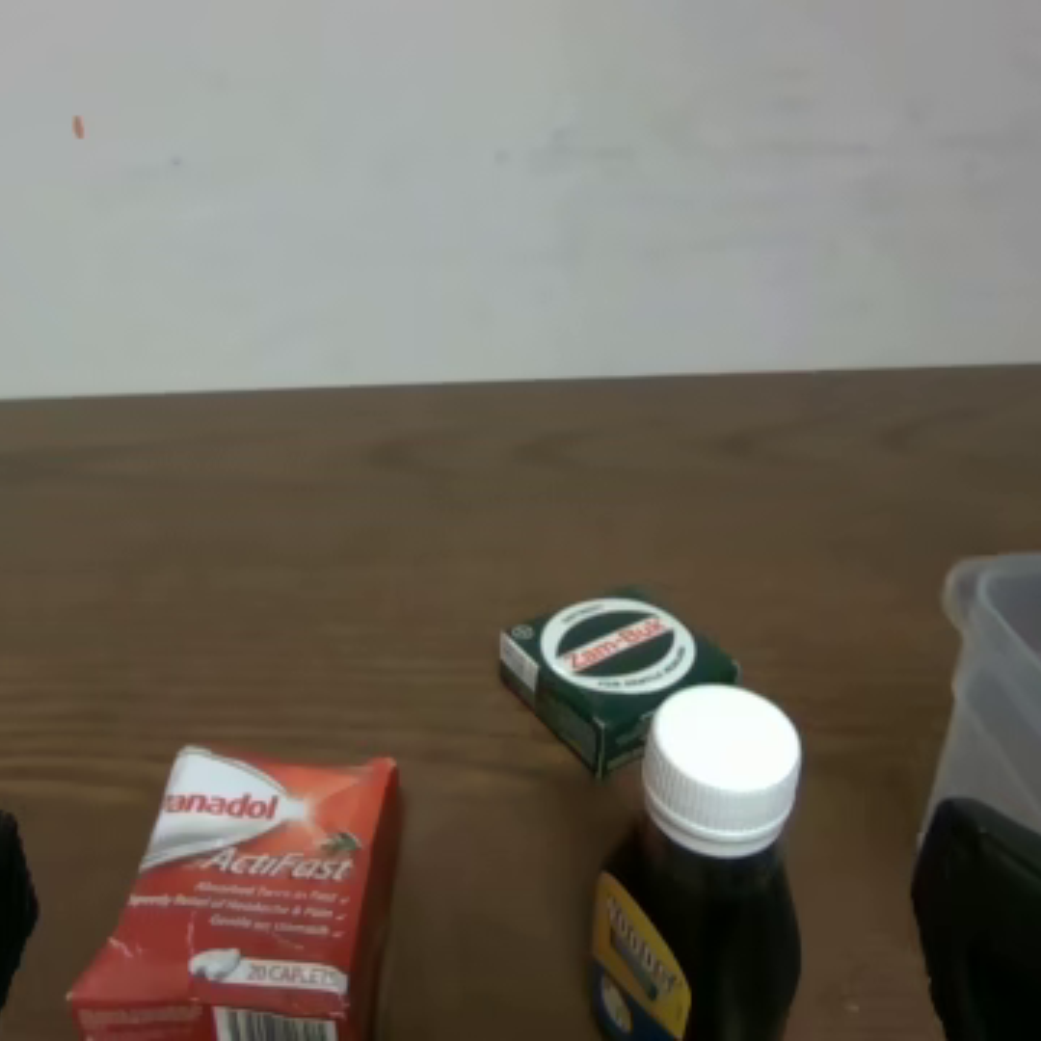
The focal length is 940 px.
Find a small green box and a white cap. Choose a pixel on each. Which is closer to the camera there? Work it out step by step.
Small green box: pixel (600, 654), depth ~ 34.4 cm
White cap: pixel (721, 764), depth ~ 18.2 cm
Compare the depths: 18.2 < 34.4
Closer: white cap
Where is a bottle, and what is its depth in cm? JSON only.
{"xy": [695, 944], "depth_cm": 19.8}
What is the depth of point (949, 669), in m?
0.367
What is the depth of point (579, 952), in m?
0.271
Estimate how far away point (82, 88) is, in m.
0.546
